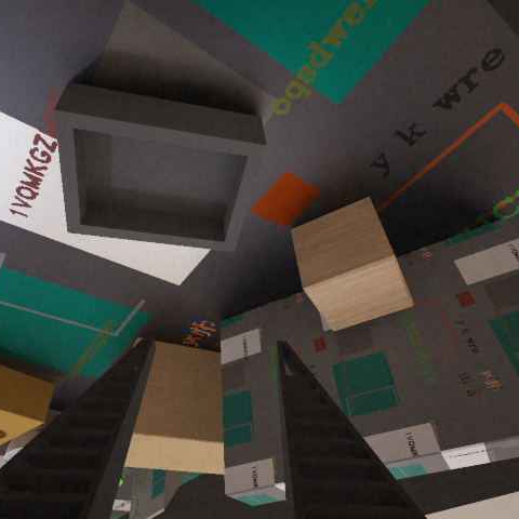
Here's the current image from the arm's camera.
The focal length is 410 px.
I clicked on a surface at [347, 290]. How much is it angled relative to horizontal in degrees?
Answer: 0°
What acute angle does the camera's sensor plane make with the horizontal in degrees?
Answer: 48°
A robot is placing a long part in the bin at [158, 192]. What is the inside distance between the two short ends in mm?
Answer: 71 millimetres
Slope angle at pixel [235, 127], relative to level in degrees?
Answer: 90°
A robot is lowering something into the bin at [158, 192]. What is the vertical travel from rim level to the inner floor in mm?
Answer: 18 millimetres
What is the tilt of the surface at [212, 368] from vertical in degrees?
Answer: 0°
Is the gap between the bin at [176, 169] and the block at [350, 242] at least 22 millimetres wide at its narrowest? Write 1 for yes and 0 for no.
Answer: 1
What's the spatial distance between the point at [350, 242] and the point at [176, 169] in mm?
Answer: 95 millimetres
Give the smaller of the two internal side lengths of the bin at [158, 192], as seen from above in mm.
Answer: 52 millimetres
